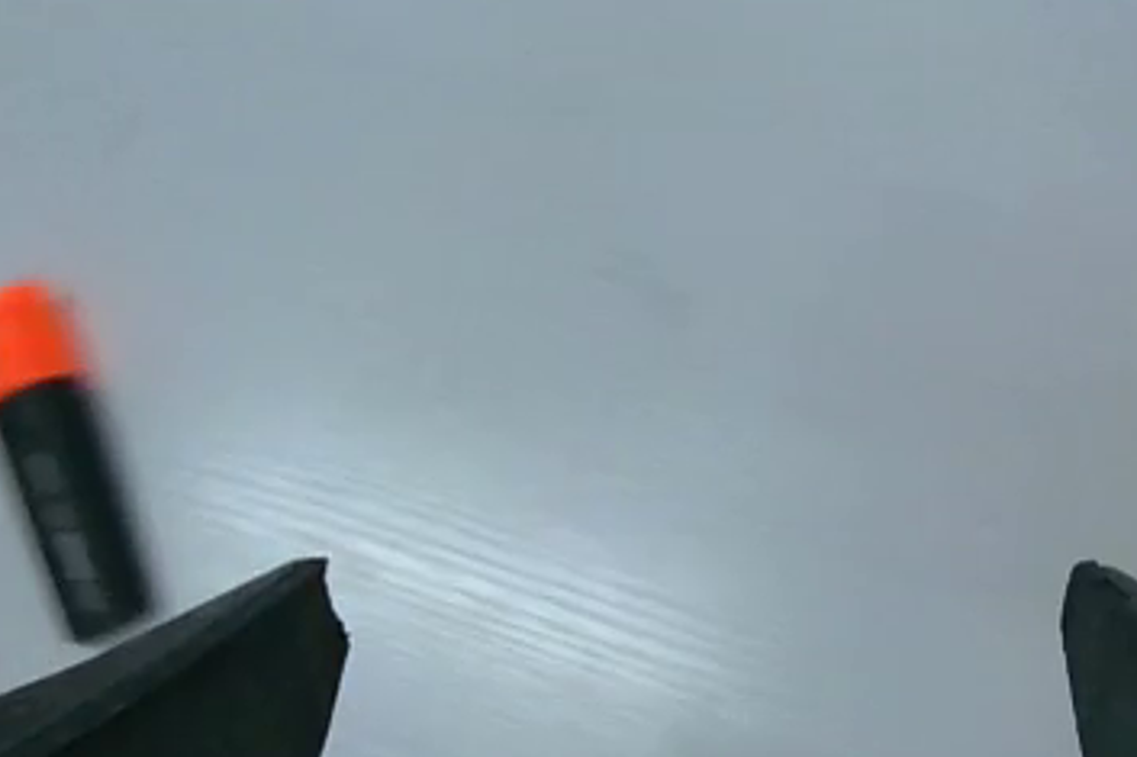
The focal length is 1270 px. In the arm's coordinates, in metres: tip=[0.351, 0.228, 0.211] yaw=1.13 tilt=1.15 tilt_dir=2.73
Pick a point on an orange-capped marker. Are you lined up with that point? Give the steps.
Orange-capped marker: pixel (20, 336)
Spot straight below the gripper: (790, 705)
Error right in the picture: about -0.219 m
Error up in the picture: about 0.103 m
Picture right, in the arm's axes = (cos(yaw), sin(yaw)) = (cos(1.13), sin(1.13)) = (0.427, 0.904)
Picture up, in the arm's axes = (-sin(yaw), cos(yaw)) = (-0.904, 0.427)
Move = error right * picture right + error up * picture up = -0.219 * (0.427, 0.904) + 0.103 * (-0.904, 0.427) = (-0.187, -0.154) m
Goal = tip + move = (0.351, 0.228) + (-0.187, -0.154) = (0.164, 0.074) m
Length of the move = sqrt((-0.187)^2 + (-0.154)^2) = 0.242 m
Lined up (within 0.02 m)? 0.242 >= 0.02, so no
